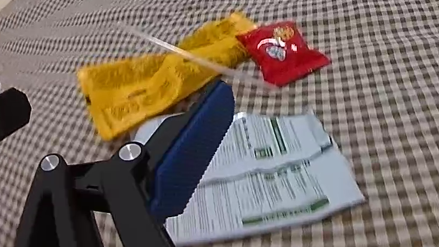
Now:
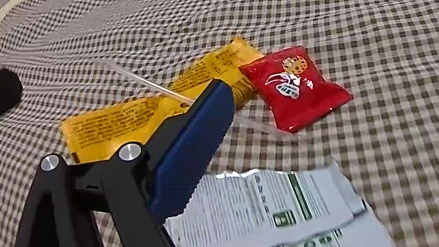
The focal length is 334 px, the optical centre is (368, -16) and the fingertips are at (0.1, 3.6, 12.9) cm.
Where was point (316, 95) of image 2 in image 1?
[300, 58]
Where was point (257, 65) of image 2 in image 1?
[251, 33]
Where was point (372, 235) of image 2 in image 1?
[335, 165]
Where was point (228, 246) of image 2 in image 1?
[212, 173]
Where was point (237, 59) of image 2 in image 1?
[234, 30]
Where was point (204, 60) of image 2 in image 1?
[205, 29]
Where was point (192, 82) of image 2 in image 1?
[194, 44]
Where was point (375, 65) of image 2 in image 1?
[353, 37]
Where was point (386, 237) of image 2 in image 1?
[347, 167]
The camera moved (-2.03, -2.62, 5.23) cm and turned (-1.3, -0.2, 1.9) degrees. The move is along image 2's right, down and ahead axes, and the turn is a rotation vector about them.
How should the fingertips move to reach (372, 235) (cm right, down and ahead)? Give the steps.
In image 1: (335, 165)
Lens distortion: too large to triangulate
Depth by eye: about 15.6 cm
Right of the camera: about 0.2 cm
Down from the camera: about 14.7 cm
From the fingertips = (right, down, depth) - fingertips = (0.2, 14.7, 15.6) - (0.1, 3.6, 12.9) = (0.1, 11.1, 2.7) cm
Between the fingers? no
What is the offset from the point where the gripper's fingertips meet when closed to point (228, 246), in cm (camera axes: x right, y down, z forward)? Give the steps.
In image 1: (212, 173)
Lens distortion: too large to triangulate
Depth by eye: about 14.5 cm
Right of the camera: about -8.7 cm
Down from the camera: about 16.2 cm
From the fingertips = (right, down, depth) - fingertips = (-8.7, 16.2, 14.5) - (0.1, 3.6, 12.9) = (-8.8, 12.6, 1.6) cm
Between the fingers? no
